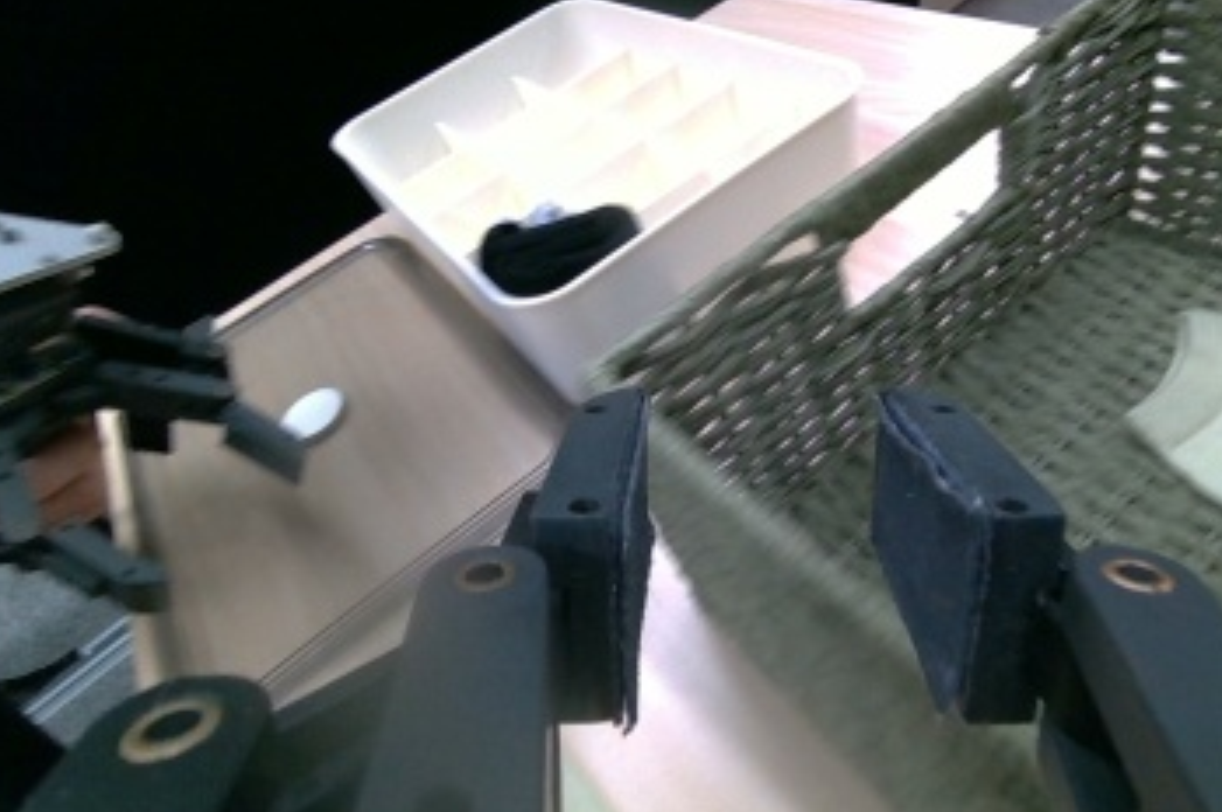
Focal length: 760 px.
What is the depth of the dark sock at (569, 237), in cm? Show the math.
True size ≈ 6.8 cm
Edge pixels: (484, 273), (633, 212)
Size in pixels = √((633 − 484)² + (273 − 212)²) = 161 px
Depth = focal length × true size ÷ size in pixels = 760 × 6.8 ÷ 161 = 32.1 cm
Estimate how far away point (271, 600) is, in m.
0.334
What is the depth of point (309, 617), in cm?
32.1
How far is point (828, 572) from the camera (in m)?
0.140
